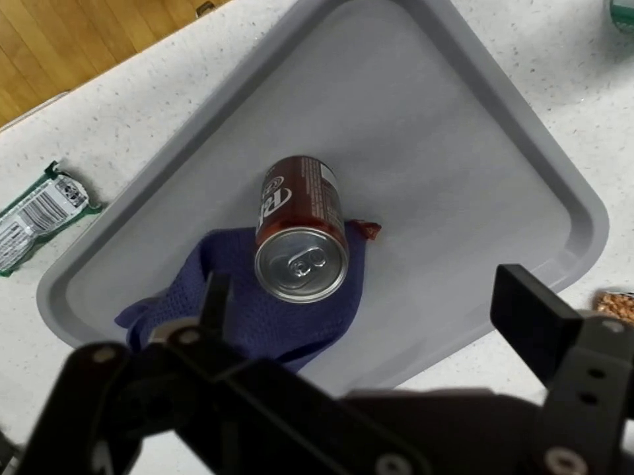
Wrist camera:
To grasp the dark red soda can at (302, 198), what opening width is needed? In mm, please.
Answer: roughly 52 mm
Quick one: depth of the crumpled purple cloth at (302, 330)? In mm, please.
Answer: roughly 384 mm
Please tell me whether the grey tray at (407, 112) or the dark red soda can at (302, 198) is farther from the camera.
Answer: the grey tray
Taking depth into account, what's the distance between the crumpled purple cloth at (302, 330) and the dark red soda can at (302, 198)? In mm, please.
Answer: roughly 136 mm
